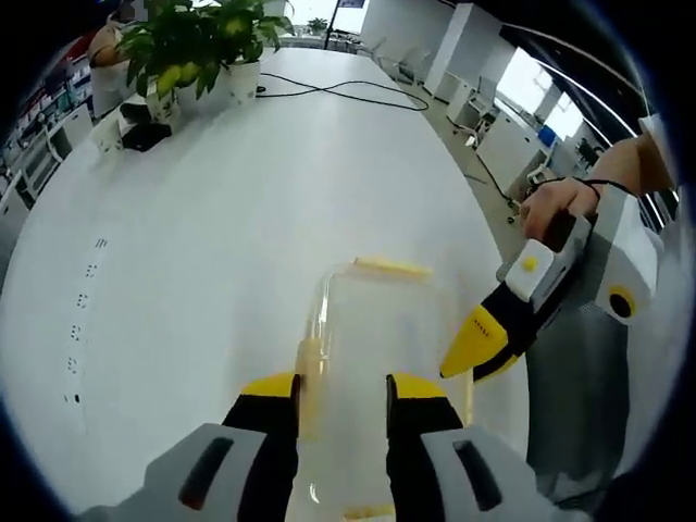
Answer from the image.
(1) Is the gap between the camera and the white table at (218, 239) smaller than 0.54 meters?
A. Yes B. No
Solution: A.
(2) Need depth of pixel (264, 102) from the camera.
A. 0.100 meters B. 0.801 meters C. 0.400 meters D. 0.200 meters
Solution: C.
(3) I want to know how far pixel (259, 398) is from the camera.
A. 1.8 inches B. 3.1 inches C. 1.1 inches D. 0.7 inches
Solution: B.
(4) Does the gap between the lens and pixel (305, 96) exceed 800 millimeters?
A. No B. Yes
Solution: A.
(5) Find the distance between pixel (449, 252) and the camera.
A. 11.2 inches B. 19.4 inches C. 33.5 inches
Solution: A.
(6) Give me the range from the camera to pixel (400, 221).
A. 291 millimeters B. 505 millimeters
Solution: A.
